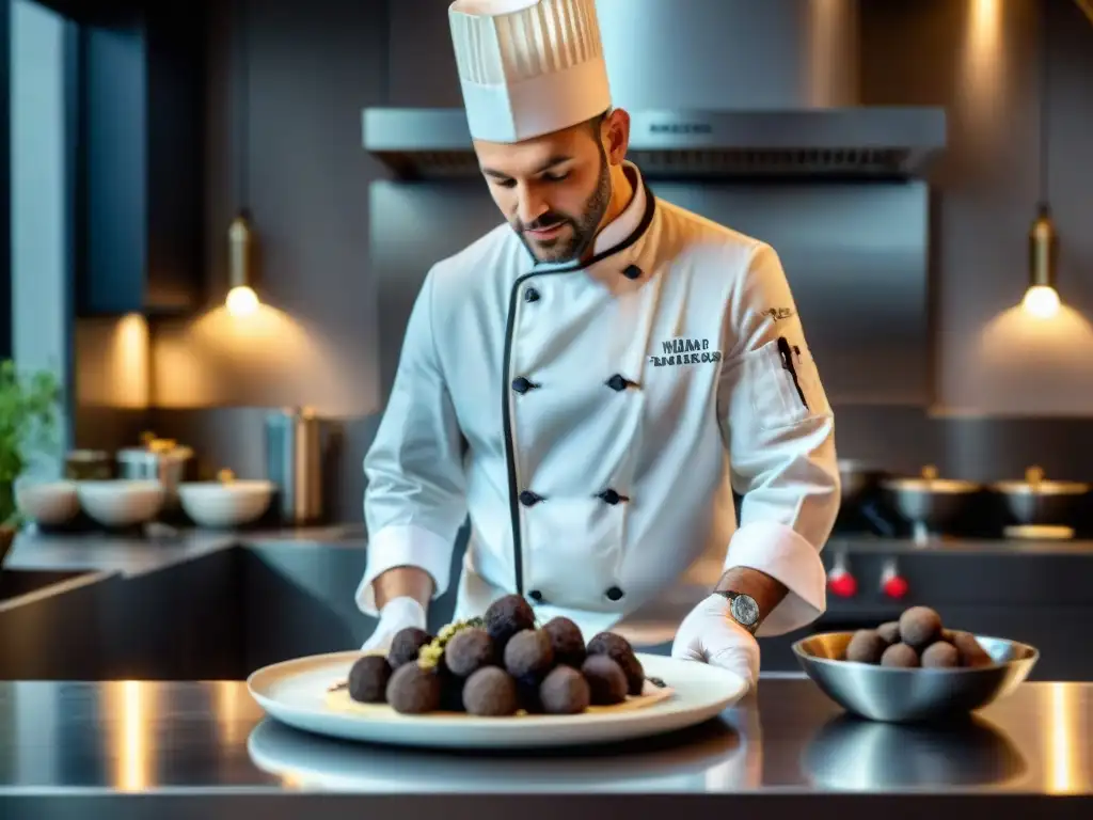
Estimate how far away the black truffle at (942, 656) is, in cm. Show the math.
Edge pixels: (920, 657), (959, 657)
Real span ~ 3.8 cm
Span in pixels = 959 - 920 = 39 px
Focal length ~ 1470 px
Distance from the camera = focal length * real span / span in pixels = 1470 * 3.8 / 39 = 143.2 cm
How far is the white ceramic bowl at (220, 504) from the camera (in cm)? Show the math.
Edge pixels: (178, 496), (275, 491)
Real span ~ 27.1 cm
Span in pixels = sqrt((275 - 178)**2 + (496 - 491)**2) = 97 px
Distance from the camera = focal length * real span / span in pixels = 1470 * 27.1 / 97 = 410.7 cm
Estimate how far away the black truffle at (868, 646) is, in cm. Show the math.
Edge pixels: (846, 646), (886, 646)
Real span ~ 4.1 cm
Span in pixels = 886 - 846 = 40 px
Distance from the camera = focal length * real span / span in pixels = 1470 * 4.1 / 40 = 150.7 cm
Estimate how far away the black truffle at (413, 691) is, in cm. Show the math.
Edge pixels: (386, 688), (440, 688)
Real span ~ 4.9 cm
Span in pixels = 440 - 386 = 54 px
Distance from the camera = focal length * real span / span in pixels = 1470 * 4.9 / 54 = 133.4 cm
